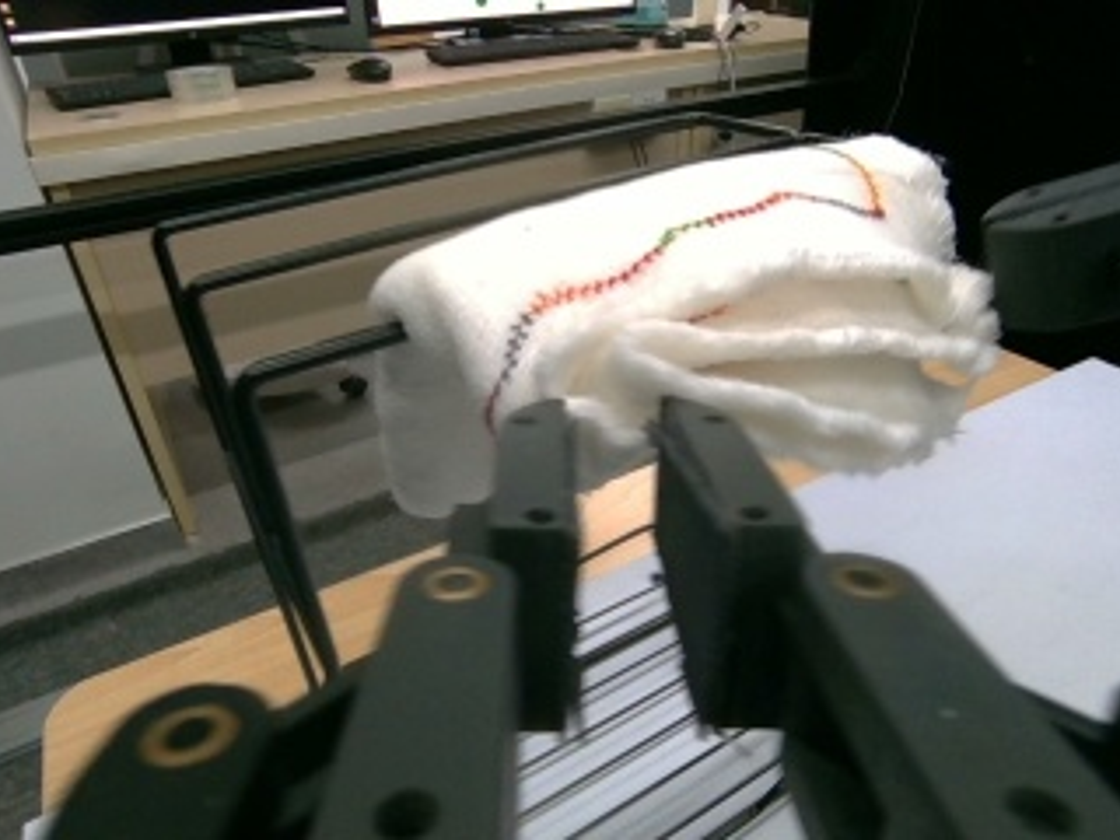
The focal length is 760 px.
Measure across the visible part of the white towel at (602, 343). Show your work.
Physical size ≈ 13.0 cm
Edge pixels: (374, 379), (990, 284)
Apparent size = √((990 − 374)² + (379 − 284)²) = 623 px
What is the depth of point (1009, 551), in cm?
45.6
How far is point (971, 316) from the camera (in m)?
0.155
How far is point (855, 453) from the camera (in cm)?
15.2
